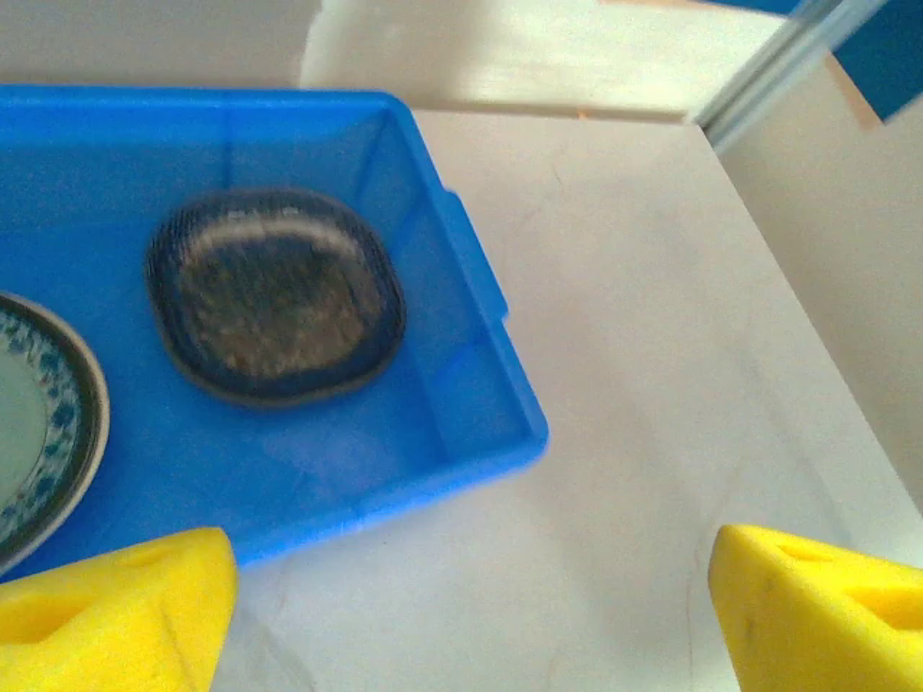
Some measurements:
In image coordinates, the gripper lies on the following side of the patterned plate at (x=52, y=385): right.
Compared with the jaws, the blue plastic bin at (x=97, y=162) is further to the left in the image.
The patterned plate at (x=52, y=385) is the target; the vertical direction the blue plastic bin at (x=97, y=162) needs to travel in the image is down.
